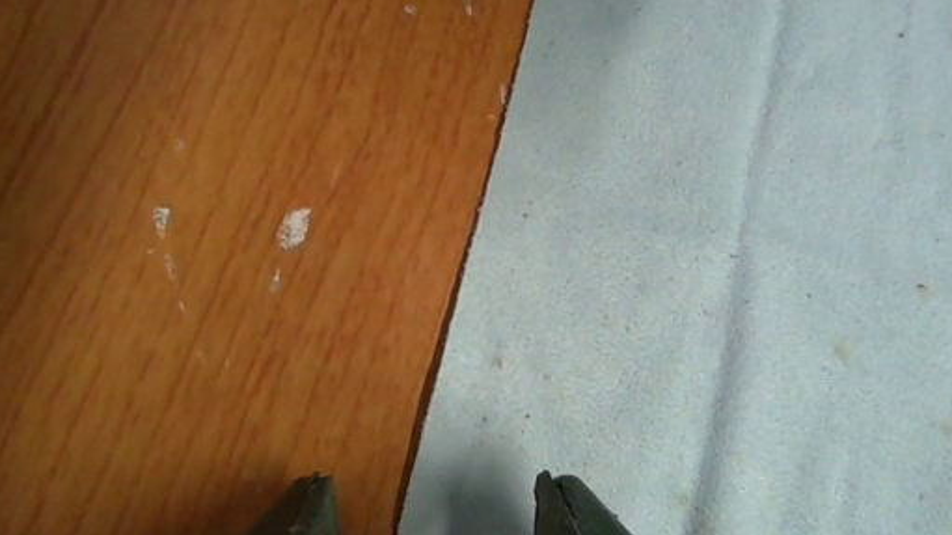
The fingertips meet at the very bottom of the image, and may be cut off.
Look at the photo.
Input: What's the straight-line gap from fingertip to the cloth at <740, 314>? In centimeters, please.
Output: 5.5 centimeters
